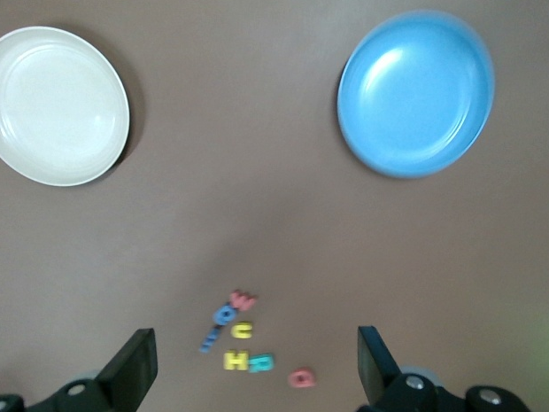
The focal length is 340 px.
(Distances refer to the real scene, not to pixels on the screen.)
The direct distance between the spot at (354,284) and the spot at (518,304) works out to 26.2 cm.
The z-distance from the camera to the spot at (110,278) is 52.4 cm.
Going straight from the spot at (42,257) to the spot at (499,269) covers 69.3 cm.
